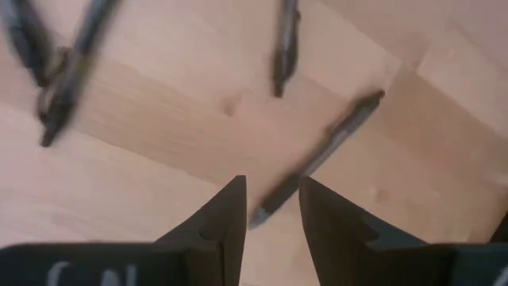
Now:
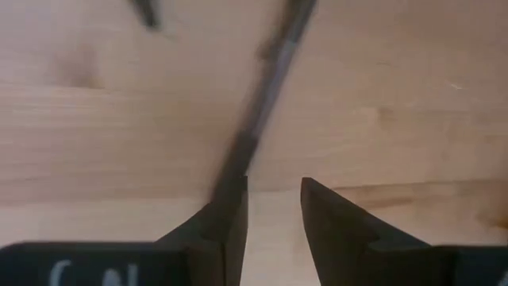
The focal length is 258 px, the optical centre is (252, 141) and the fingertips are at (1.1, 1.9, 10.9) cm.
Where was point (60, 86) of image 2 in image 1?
[215, 108]
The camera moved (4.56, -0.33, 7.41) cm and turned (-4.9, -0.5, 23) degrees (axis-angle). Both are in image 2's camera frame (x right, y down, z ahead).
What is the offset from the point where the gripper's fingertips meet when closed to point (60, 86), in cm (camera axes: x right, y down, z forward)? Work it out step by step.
Match in image 1: (215, 108)
Lens distortion: small
Corrected for the turn = (215, 108) rotated by (4.9, 0.5, -23) degrees = (202, 103)
Parallax in x = 202 - 60 = 142 px
Pixels from centre = 202 - 252 = -50 px
Depth = (focal length * move right - pixels from centre * move ahead) / parallax = (258 * 4.56 - (-50) * 7.41) / 142 = (1176.48 - (-370.5)) / 142 = 1546.98 / 142 = 10.9 cm
Right of the camera = (x - centre x) * depth / focal length = (60 - 252) * 10.9 / 258 = -8.1 cm
Down from the camera = (y - centre y) * depth / focal length = (86 - 141) * 10.9 / 258 = -2.3 cm
From the fingertips = (right, down, depth) - fingertips = (-8.1, -2.3, 10.9) - (1.1, 1.9, 10.9) = (-9.2, -4.2, 0.0) cm
Would the fingertips close on that exact spot? no
